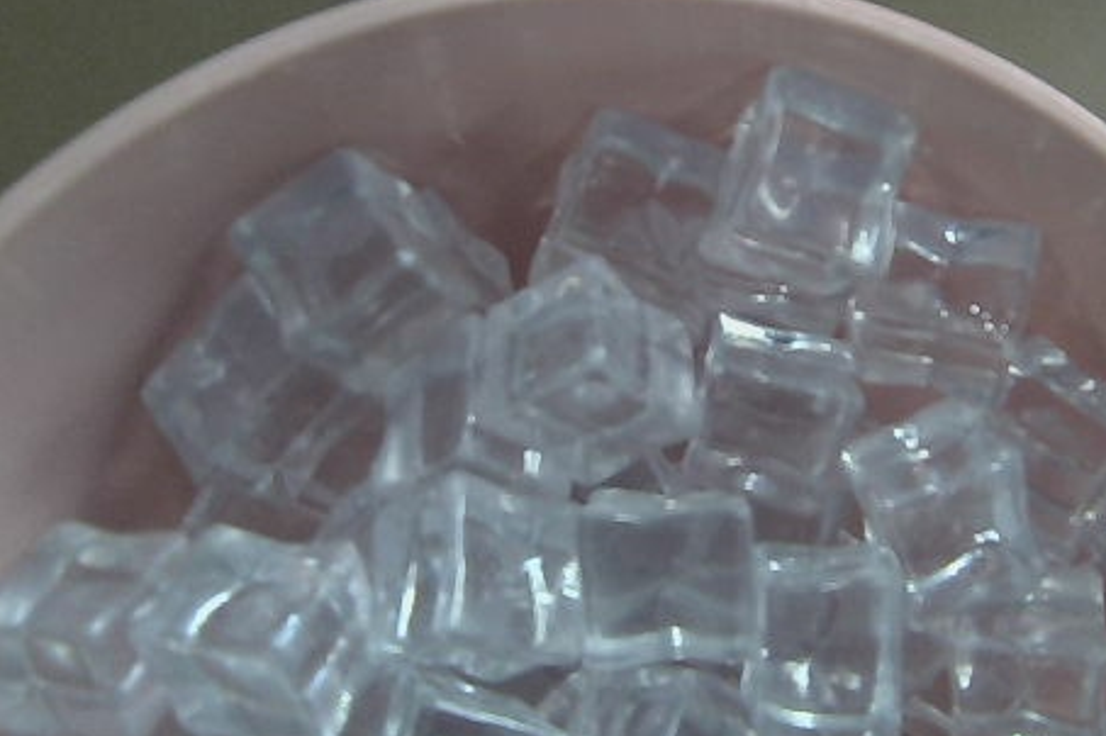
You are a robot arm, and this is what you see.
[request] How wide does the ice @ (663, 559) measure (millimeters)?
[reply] 24
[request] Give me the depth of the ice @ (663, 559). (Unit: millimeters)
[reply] 159
